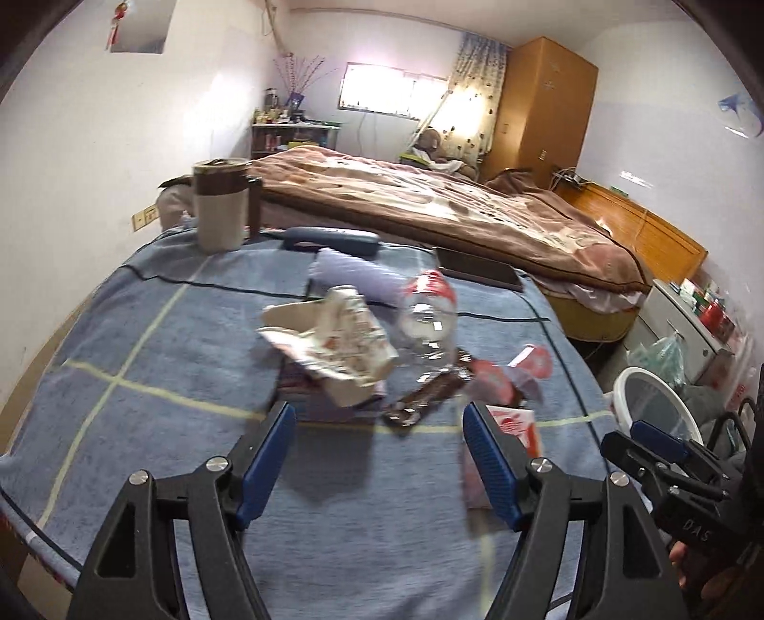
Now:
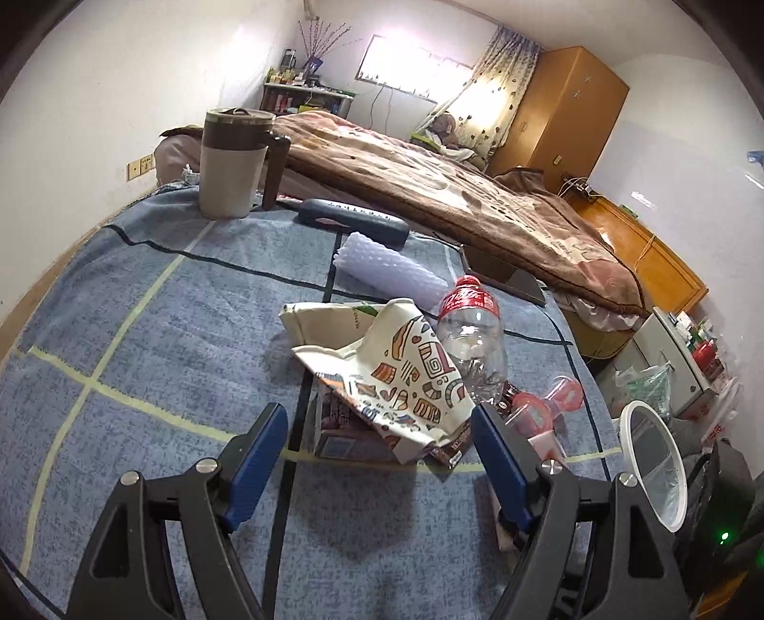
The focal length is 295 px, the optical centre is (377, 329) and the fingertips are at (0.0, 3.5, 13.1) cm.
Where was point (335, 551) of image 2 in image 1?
[298, 494]
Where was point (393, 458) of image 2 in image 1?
[353, 419]
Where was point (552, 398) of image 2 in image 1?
[517, 365]
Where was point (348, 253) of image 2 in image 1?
[320, 266]
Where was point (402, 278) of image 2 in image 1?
[365, 280]
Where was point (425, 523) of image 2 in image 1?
[381, 476]
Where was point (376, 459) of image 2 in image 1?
[338, 420]
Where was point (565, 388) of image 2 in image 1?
[531, 355]
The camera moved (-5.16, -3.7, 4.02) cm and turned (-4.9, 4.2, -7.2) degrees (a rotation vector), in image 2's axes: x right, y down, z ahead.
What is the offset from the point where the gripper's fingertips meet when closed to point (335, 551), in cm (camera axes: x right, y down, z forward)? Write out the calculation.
Same point in image 1: (298, 494)
Lens distortion: too large to triangulate
Depth ~ 12.6 cm
Right of the camera ~ -2.3 cm
Down from the camera ~ 12.1 cm
Offset = (right, down, depth) - fingertips = (-2.3, 12.1, 12.6) - (0.0, 3.5, 13.1) = (-2.3, 8.6, -0.5) cm
If I closed now, would that point be between the fingertips? no
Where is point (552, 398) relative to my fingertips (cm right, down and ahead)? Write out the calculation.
Same point in image 1: (517, 365)
Lens distortion: too large to triangulate
Depth ~ 24.0 cm
Right of the camera ~ 16.6 cm
Down from the camera ~ 6.6 cm
Offset = (right, down, depth) - fingertips = (16.6, 6.6, 24.0) - (0.0, 3.5, 13.1) = (16.6, 3.1, 10.9) cm
If I closed now, would that point be between the fingertips? no
